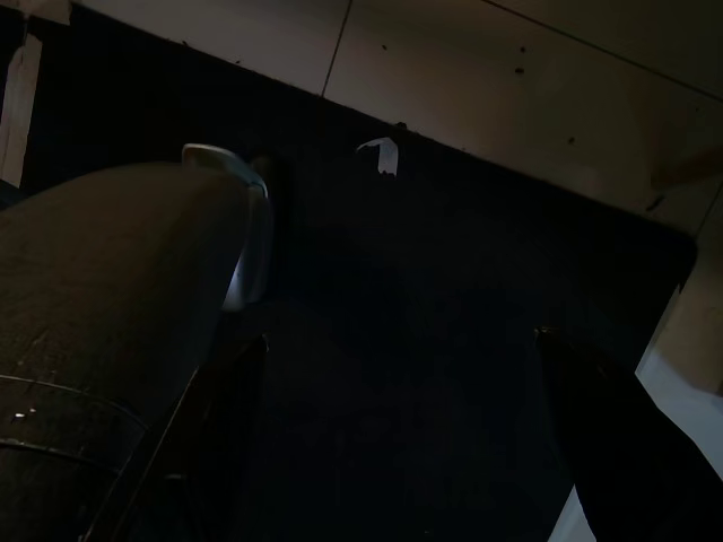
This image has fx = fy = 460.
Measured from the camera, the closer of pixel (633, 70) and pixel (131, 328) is pixel (131, 328).
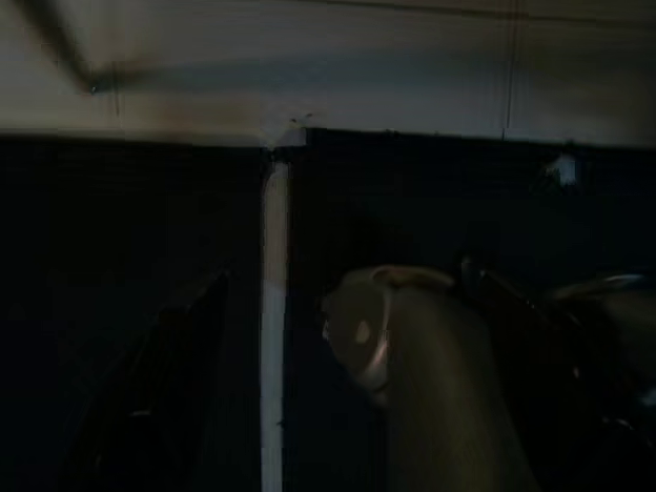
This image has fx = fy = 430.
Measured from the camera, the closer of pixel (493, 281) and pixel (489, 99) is pixel (493, 281).
